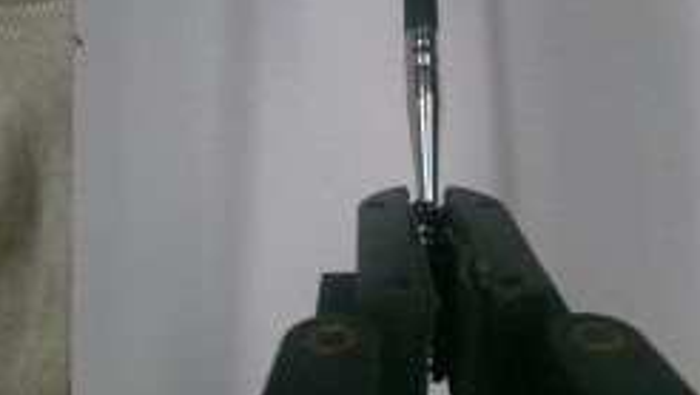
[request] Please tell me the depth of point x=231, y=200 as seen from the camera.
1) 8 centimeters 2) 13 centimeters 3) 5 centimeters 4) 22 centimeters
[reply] 4
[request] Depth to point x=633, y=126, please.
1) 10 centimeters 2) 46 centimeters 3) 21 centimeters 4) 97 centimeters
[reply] 3
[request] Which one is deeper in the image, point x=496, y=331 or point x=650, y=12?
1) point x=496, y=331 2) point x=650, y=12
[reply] 2
